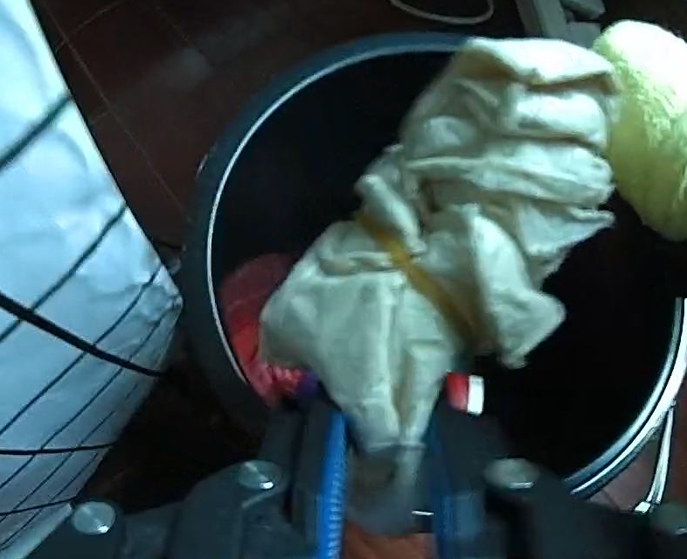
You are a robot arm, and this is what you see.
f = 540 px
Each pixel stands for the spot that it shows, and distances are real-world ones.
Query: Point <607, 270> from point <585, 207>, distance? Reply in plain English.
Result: Approximately 8.5 in.
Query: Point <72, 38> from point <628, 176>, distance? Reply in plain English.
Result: Approximately 25.2 in.
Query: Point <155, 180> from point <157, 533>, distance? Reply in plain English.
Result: Approximately 18.4 in.
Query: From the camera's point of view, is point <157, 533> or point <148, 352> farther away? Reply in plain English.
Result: Point <148, 352> is more distant.
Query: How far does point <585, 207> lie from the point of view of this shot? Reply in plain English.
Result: Its depth is about 3.7 in.
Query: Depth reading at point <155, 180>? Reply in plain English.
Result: Roughly 19.4 in from the viewpoint.
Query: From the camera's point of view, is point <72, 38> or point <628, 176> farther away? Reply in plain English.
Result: Point <72, 38>, I'd say.
